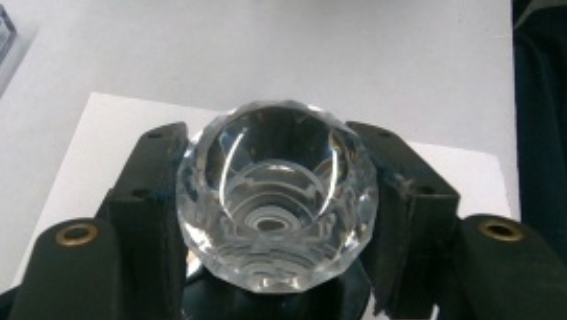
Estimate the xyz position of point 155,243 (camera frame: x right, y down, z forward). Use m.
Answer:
(-0.022, 0.015, 0.077)

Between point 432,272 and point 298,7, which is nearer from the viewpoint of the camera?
point 432,272

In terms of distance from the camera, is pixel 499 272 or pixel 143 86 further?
pixel 143 86

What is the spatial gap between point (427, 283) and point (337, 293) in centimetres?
2.5

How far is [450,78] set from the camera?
172 millimetres

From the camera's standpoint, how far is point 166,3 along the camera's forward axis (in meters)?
0.18

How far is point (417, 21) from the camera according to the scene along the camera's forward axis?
7.27 inches

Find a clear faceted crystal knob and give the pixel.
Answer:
[275, 201]

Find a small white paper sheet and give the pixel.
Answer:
[139, 124]

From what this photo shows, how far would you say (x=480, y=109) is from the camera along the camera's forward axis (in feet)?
0.54

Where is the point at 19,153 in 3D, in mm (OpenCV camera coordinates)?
(-88, -2, 145)

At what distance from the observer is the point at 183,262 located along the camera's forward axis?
0.09m

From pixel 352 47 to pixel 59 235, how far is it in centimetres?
13.3

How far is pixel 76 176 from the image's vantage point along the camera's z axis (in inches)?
5.62

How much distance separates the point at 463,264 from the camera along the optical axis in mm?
74

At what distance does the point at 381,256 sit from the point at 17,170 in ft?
0.40

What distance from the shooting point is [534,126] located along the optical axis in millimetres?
250

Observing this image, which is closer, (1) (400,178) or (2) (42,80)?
(1) (400,178)

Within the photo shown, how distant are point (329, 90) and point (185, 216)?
3.81 inches
